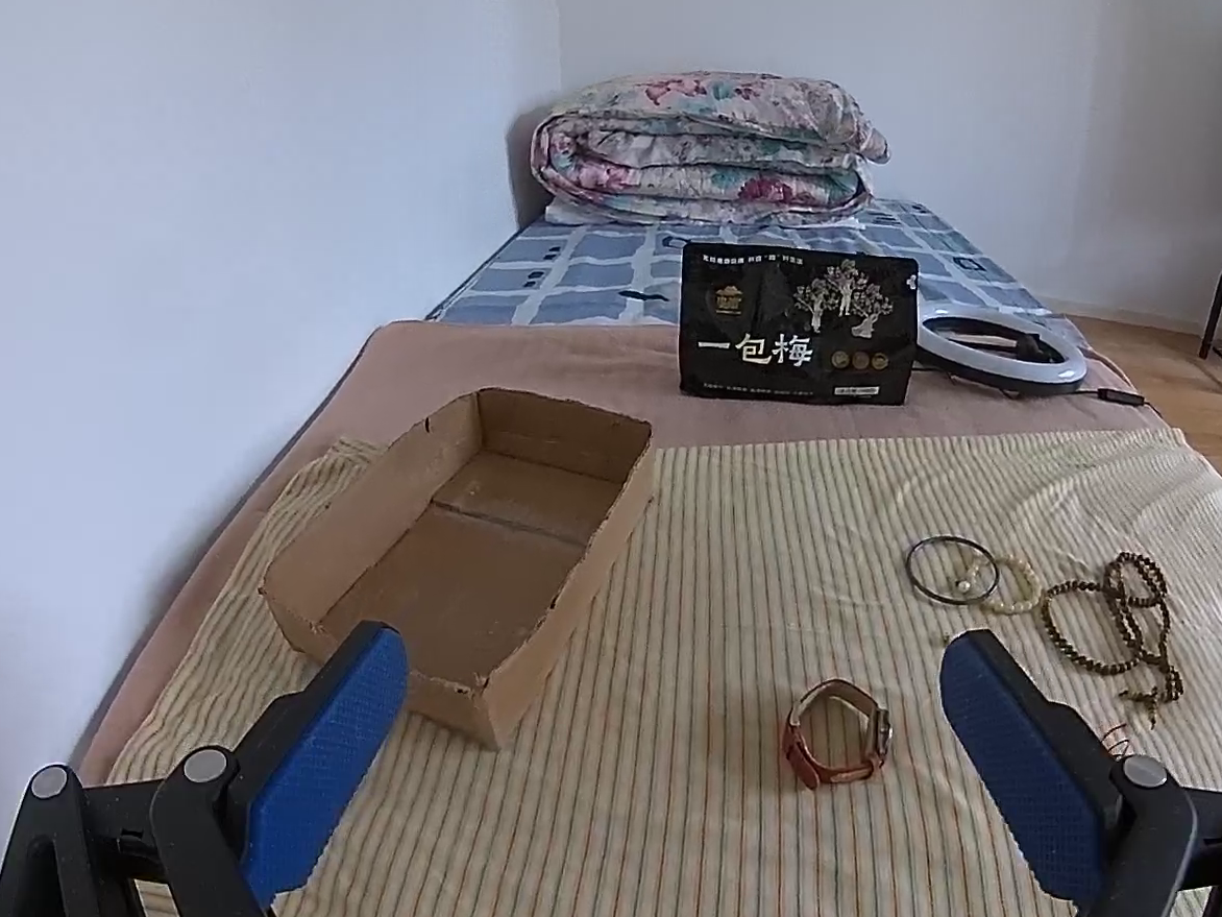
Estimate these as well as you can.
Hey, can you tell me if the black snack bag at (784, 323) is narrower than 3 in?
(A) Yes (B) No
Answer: B
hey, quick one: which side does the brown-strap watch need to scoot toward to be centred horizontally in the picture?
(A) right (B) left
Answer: B
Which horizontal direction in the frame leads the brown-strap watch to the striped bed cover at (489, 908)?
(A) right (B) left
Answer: B
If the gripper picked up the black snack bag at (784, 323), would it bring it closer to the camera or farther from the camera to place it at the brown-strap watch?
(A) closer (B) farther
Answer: A
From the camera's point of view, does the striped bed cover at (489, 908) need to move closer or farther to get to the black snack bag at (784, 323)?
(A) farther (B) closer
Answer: A
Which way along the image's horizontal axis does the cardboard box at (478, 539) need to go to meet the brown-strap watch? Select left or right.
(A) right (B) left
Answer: A
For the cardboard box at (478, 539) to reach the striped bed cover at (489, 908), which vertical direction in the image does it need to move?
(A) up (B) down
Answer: B
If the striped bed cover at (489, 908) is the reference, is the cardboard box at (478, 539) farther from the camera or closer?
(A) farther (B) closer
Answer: A
